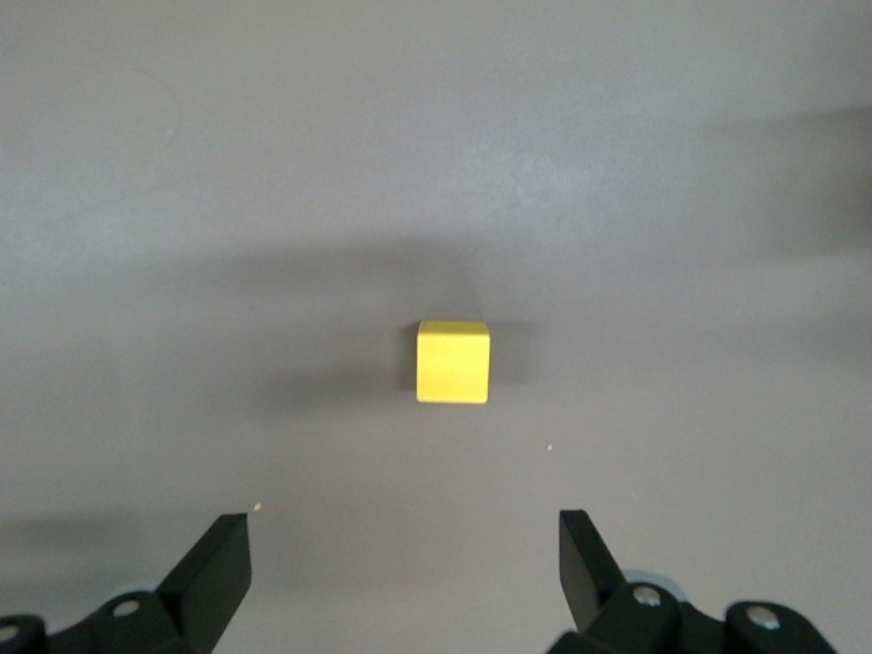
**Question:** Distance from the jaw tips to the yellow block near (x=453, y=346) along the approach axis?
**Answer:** 0.205 m

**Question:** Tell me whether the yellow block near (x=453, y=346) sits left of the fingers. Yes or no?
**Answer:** no

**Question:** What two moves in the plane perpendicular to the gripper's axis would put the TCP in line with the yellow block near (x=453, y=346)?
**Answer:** 0.022 m right, then 0.024 m up

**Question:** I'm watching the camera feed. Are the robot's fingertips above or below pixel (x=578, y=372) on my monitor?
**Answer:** below

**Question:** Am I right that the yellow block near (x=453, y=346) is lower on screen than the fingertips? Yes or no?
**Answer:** no

